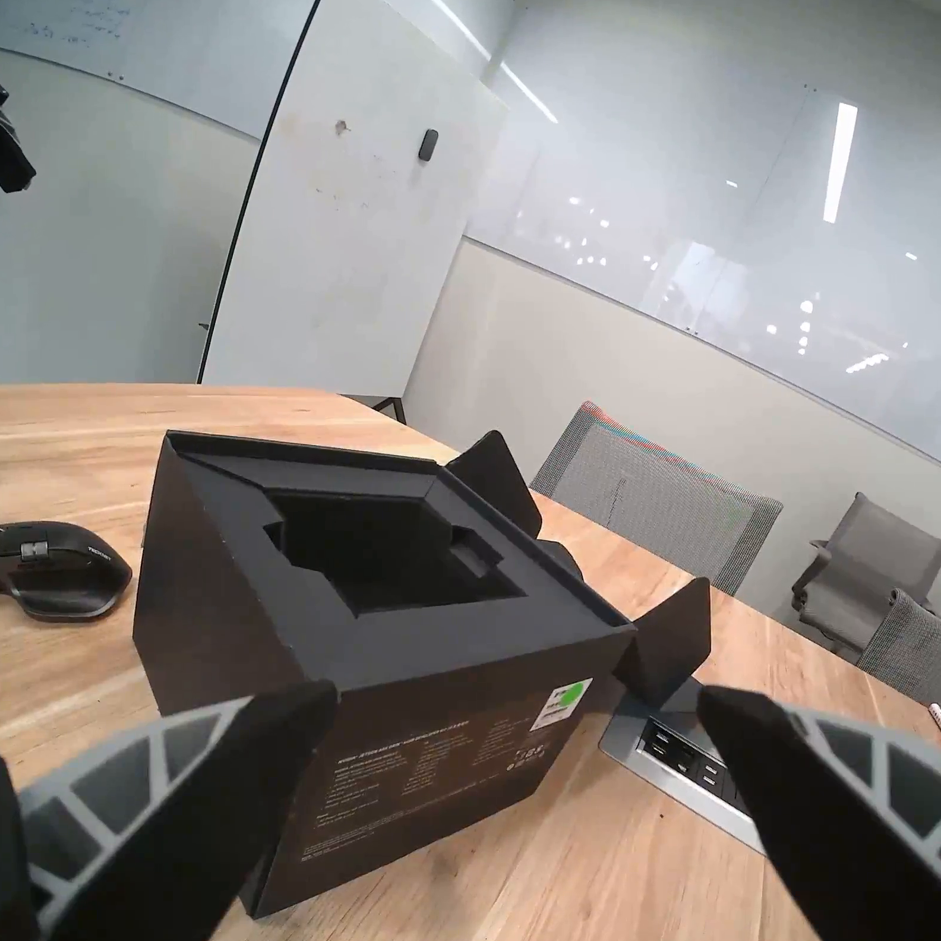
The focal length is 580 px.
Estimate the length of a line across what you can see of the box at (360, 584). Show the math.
Real size: about 26.7 cm
Endpoints: (300, 445), (465, 825)
Apparent size = sqrt((465 - 300)^2 + (825 - 445)^2) = 414 px
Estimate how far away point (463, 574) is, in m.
0.389
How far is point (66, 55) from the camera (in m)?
1.206
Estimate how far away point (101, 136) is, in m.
1.454
